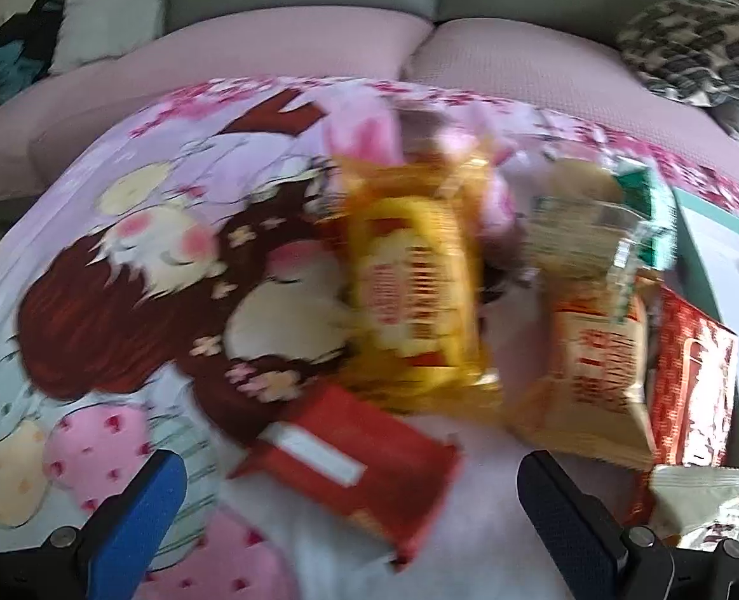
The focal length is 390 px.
What's the straight distance from the tan bag located at column 594, row 376 over to the yellow snack bag located at column 416, row 293? Give it in centimetres. No need to be exact. Digits only.
=> 7
What's the z-distance of the tan bag located at column 594, row 376 from the camera? Give it in centimetres. No need to be exact. Digits only.
=> 12
Depth-wise, which is further back, the cartoon-print cloth located at column 111, row 261 or the red packet located at column 352, row 471?
=> cartoon-print cloth
